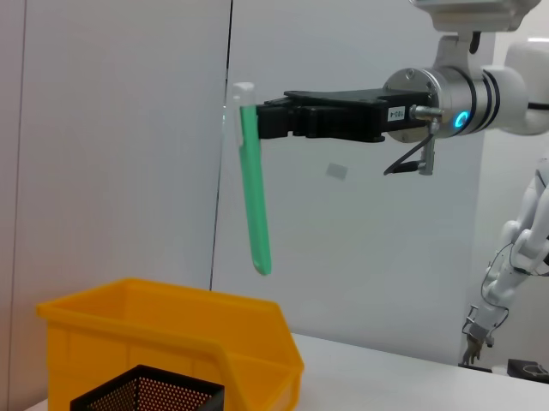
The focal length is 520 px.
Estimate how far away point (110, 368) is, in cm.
45.1
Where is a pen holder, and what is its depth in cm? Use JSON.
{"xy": [150, 390], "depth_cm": 38.0}
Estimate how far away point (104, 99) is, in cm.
59.3
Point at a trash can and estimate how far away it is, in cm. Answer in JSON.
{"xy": [172, 338], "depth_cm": 42.3}
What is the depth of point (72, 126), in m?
0.555
